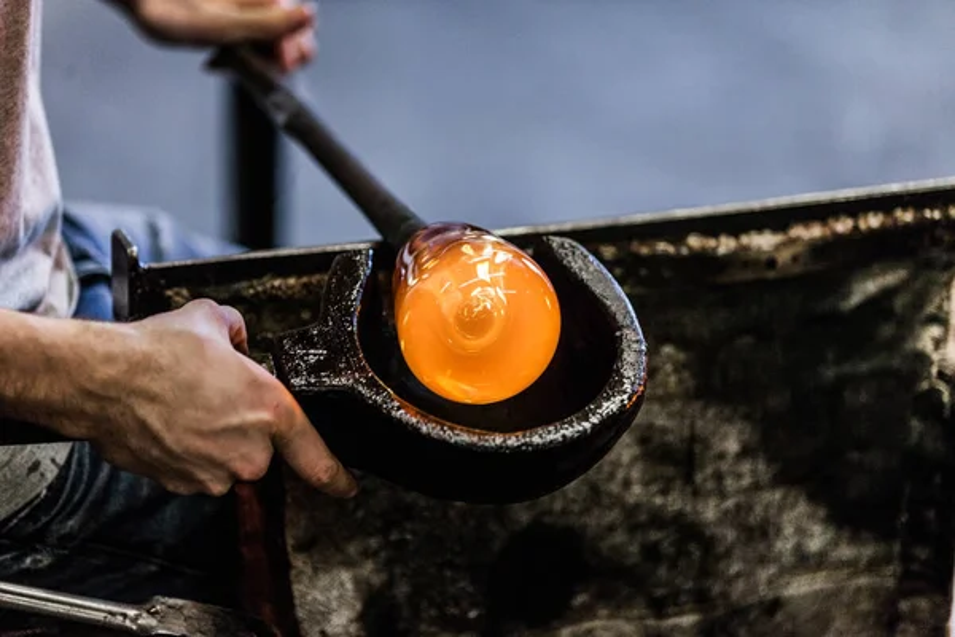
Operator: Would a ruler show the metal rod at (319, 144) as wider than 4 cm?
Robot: no
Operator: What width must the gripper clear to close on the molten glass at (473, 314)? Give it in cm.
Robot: 7.5
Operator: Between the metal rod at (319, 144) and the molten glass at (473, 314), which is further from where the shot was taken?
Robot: metal rod
